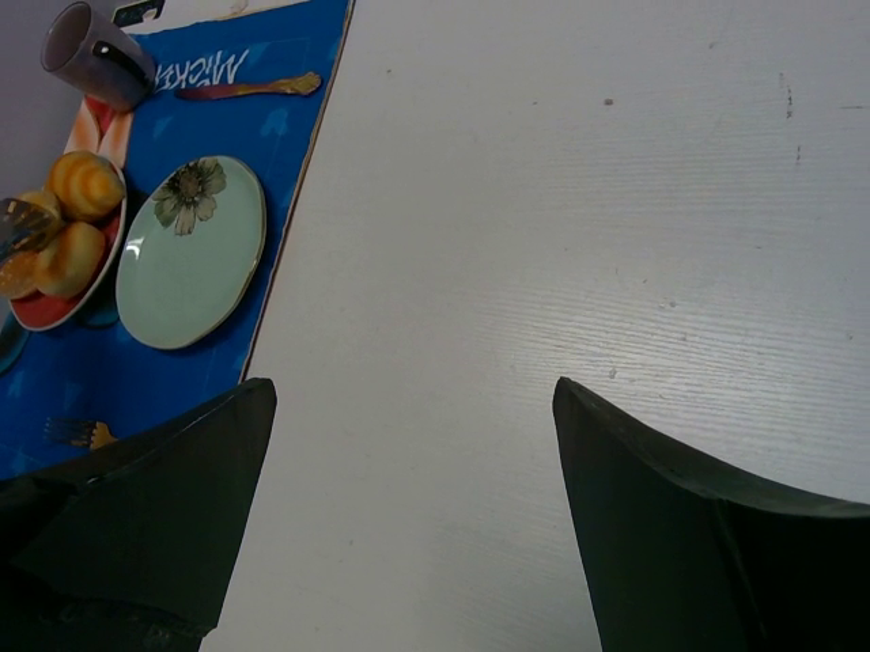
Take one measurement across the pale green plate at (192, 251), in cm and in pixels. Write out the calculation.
Real size ≈ 19.5 cm
Edges: (145, 342), (237, 160)
Size in the image = √((237 - 145)² + (342 - 160)²) = 204 px
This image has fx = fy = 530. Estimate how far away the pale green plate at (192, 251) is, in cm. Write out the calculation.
Depth = focal length · real size / size in the image = 530 · 19.5 / 204 = 50.7 cm
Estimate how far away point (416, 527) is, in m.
0.366
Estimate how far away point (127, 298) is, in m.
0.536
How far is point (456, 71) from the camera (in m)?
0.447
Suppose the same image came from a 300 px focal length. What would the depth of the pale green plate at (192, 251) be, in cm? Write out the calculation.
Depth = focal length · real size / size in the image = 300 · 19.5 / 204 = 28.7 cm
